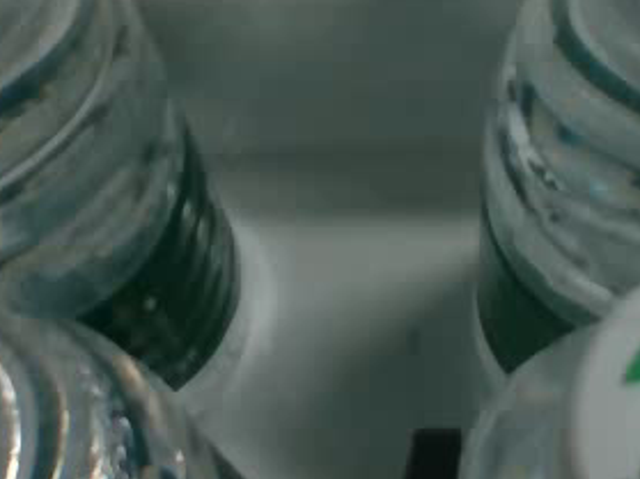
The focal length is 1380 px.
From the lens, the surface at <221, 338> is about 0.293 meters away.
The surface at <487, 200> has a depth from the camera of 0.216 meters.
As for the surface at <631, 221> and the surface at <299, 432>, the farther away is the surface at <299, 432>.
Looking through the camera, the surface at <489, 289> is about 0.238 meters away.
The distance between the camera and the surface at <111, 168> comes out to 0.203 meters.
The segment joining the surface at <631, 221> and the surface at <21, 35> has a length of 0.082 meters.
